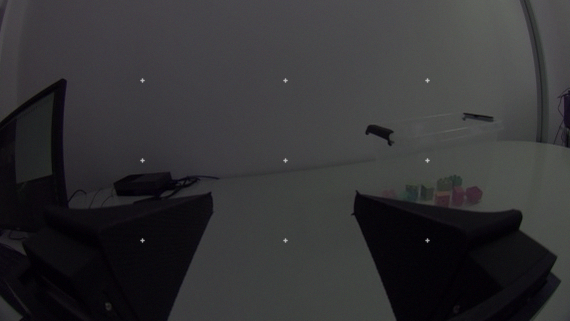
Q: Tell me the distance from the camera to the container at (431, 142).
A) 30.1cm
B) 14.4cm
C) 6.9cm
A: A)
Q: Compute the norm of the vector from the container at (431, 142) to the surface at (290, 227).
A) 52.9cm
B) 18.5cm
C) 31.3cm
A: C)
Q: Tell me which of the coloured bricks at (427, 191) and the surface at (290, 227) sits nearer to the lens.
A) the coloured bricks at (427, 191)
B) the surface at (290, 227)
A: A)
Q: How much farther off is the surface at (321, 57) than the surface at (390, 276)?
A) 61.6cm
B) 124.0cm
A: A)
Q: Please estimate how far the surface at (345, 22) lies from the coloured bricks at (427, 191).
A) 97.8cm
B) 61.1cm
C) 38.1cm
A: B)
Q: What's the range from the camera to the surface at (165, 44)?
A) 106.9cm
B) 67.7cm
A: B)
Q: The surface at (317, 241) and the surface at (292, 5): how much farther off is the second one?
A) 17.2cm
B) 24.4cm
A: B)
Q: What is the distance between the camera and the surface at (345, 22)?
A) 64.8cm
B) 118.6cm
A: A)
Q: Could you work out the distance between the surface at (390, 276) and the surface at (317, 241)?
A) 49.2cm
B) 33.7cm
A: B)
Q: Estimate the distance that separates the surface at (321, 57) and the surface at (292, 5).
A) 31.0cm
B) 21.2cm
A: B)
